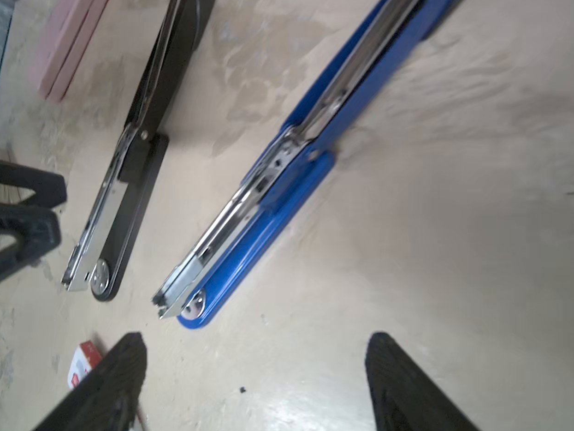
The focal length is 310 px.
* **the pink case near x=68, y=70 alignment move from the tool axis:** left: 23.4 cm; up: 2.3 cm
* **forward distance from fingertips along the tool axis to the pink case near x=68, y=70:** 35.4 cm
